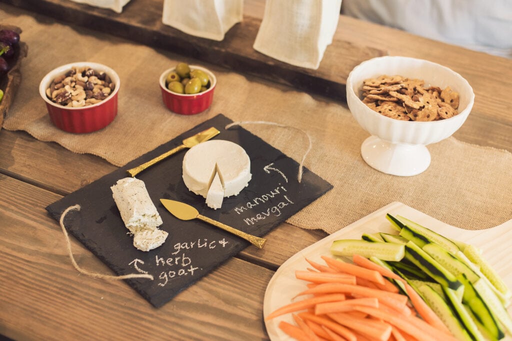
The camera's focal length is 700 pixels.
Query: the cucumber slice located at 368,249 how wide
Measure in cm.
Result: 2 cm
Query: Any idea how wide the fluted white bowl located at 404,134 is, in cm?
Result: 17 cm
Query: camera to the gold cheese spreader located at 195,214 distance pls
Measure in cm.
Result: 91 cm
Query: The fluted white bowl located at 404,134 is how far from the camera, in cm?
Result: 93 cm
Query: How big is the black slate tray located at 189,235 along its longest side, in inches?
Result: 13 in
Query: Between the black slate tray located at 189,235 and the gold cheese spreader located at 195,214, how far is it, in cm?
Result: 3 cm
